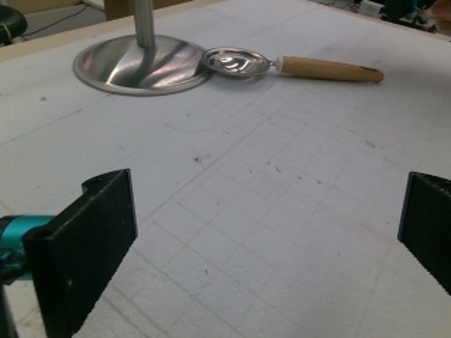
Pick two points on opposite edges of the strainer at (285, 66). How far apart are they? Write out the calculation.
Real span ≈ 20.5 cm
Endpoints: (202, 58), (382, 76)
Span in the image = √((382 − 202)² + (76 − 58)²) = 181 px
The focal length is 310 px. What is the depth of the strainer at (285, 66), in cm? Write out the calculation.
Depth = focal length × real span / span in the image = 310 × 20.5 / 181 = 35.1 cm
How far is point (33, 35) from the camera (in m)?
1.86
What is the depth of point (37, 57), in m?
0.32
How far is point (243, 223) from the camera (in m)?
0.18
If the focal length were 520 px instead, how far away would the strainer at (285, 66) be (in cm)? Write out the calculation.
Depth = focal length × real span / span in the image = 520 × 20.5 / 181 = 58.9 cm
